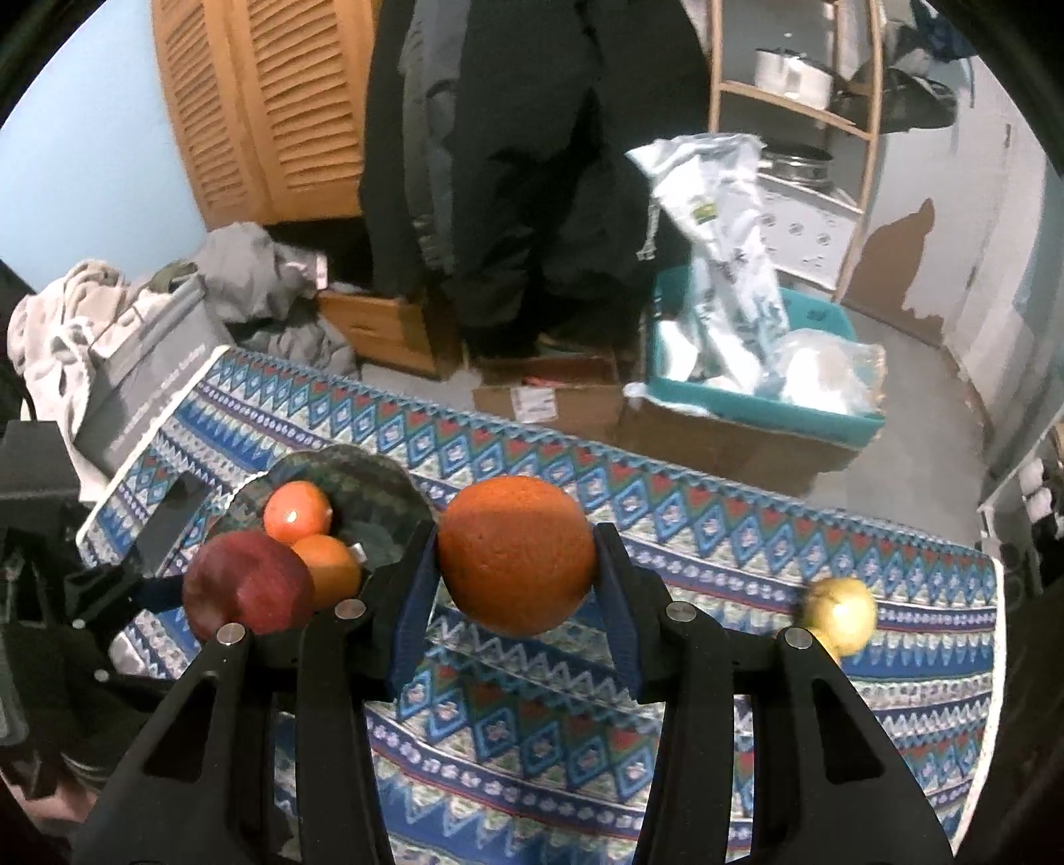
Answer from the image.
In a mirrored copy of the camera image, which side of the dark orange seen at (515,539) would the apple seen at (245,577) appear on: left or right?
Right

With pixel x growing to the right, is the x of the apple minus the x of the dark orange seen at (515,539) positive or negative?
Negative

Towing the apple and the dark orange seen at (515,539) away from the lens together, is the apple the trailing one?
No

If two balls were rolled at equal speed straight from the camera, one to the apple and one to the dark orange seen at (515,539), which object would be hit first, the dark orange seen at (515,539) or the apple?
The dark orange

